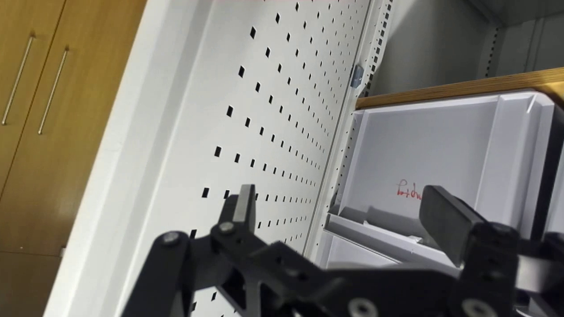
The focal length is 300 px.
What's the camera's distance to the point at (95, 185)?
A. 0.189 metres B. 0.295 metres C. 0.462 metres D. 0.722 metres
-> A.
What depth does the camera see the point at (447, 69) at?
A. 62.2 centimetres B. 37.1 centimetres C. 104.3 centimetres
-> C.
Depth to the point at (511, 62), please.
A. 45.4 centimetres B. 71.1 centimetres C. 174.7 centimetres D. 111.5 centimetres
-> D.
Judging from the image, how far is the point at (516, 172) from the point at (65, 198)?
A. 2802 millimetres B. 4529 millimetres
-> A.
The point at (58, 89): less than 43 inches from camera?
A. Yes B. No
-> B.
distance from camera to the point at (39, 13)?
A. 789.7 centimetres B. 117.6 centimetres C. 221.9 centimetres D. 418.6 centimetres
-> C.
